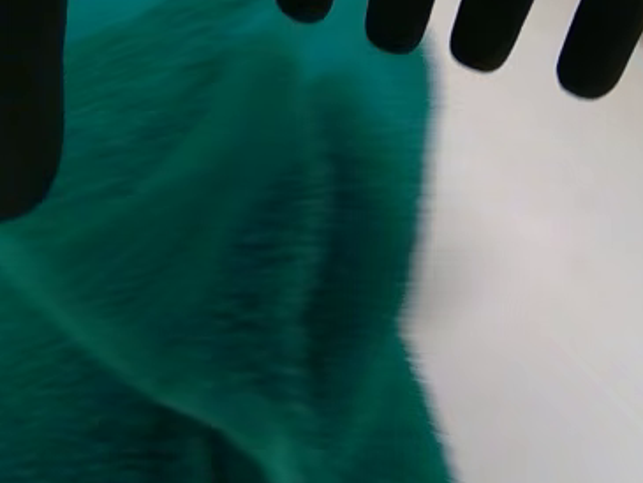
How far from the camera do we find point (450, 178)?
0.318 m

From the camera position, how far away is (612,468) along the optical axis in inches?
10.33

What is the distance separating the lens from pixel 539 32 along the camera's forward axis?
48.4 cm

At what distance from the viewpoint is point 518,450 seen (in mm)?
246

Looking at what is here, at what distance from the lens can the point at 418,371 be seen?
9.04 inches

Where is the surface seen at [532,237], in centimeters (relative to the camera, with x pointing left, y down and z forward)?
(-9.8, -0.2, 32.4)

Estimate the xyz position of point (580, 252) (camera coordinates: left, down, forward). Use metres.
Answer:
(-0.125, 0.005, 0.338)

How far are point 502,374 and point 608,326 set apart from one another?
79 millimetres

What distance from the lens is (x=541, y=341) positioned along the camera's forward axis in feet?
0.935

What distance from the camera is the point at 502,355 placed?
0.269 meters

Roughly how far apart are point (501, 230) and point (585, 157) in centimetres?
12.1

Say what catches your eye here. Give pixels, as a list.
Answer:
- green cloth [166, 304]

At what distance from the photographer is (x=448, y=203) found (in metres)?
0.306

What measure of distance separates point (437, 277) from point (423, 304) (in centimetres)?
1.7

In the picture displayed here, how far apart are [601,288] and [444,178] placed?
91mm
